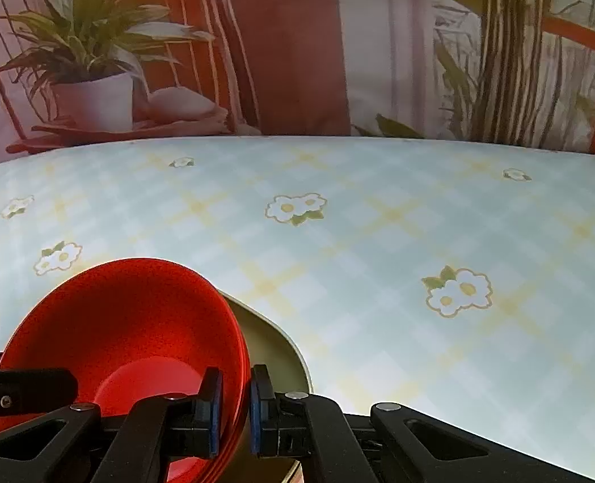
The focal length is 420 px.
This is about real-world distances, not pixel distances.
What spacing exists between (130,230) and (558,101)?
0.451m

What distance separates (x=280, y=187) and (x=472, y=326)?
193 mm

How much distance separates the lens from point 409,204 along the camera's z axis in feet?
1.063

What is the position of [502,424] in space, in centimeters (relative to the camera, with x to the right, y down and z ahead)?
(11.2, 9.3, 19.1)

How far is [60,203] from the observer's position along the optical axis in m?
0.388

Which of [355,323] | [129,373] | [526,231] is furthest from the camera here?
[526,231]

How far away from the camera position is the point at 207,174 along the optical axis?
0.387m

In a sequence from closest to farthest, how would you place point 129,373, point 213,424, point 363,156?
point 213,424, point 129,373, point 363,156

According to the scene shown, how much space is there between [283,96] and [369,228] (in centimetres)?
24.8

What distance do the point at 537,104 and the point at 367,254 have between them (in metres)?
0.289

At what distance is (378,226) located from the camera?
1.014ft

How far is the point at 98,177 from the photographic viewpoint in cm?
41.5

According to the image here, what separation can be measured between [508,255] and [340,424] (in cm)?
24.0

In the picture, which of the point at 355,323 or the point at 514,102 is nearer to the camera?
the point at 355,323

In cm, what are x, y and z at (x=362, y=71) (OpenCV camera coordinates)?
(7.5, -18.5, 43.5)

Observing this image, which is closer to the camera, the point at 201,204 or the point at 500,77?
the point at 201,204

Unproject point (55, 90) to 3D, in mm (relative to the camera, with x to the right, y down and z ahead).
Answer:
(-341, -229, 517)

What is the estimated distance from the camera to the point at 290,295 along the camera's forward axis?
0.270 metres

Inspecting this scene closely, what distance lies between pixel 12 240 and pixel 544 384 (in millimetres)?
460

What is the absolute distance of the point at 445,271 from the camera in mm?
271

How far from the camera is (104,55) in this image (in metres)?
0.467

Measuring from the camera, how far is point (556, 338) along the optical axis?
221 millimetres

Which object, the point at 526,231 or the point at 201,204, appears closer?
the point at 526,231
